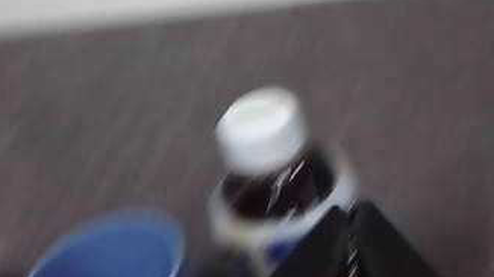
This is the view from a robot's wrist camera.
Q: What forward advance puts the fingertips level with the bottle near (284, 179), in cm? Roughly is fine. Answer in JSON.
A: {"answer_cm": 13}
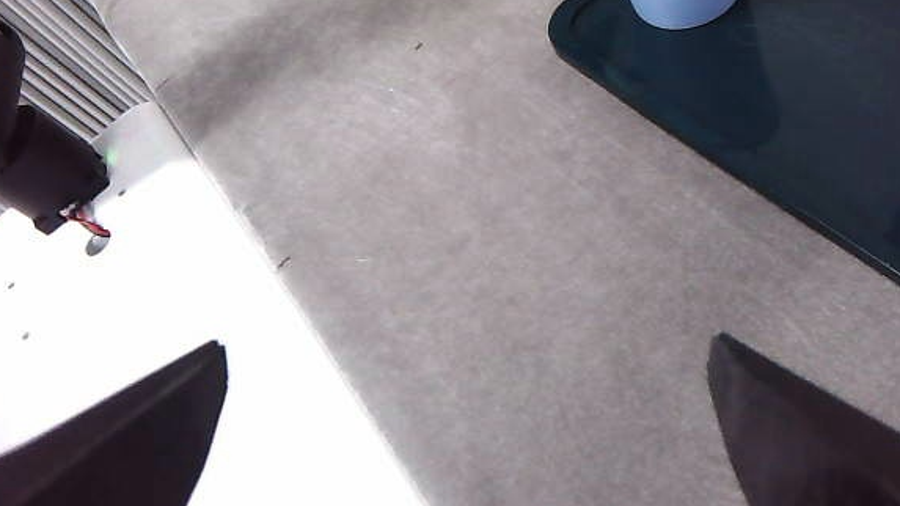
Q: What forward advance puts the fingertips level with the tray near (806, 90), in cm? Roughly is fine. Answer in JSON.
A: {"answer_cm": 21}
